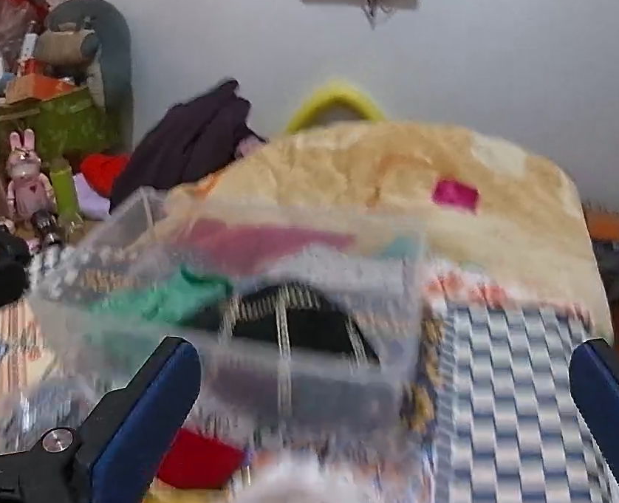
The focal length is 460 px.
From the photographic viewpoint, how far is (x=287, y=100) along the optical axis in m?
1.677

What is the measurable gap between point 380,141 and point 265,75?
943 mm

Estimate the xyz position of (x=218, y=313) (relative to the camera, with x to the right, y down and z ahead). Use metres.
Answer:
(-0.069, 0.046, 0.337)

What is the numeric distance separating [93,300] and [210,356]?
0.469 ft

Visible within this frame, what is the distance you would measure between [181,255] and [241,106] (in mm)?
779

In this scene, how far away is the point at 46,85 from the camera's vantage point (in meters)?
1.429

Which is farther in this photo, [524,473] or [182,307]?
[182,307]

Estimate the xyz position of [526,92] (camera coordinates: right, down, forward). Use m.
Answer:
(0.763, -0.567, 1.427)

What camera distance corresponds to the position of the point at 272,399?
0.835ft

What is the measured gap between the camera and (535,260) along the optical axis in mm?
646

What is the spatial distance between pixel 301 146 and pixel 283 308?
681 millimetres

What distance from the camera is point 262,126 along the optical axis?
176.0cm

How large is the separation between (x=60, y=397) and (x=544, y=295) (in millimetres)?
431

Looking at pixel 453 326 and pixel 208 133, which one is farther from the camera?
pixel 208 133

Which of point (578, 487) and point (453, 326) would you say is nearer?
point (578, 487)

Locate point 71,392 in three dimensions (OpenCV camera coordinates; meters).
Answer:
(-0.182, 0.107, 0.299)

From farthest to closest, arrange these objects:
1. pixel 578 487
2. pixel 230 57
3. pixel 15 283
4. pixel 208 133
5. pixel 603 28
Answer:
pixel 230 57 > pixel 603 28 > pixel 208 133 > pixel 578 487 > pixel 15 283

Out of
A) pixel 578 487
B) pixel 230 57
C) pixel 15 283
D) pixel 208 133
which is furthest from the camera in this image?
pixel 230 57

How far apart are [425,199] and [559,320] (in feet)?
1.540

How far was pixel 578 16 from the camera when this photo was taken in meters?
1.225

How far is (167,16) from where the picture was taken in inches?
63.29

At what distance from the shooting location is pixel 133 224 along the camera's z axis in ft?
1.264

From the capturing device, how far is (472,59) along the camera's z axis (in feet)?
4.666
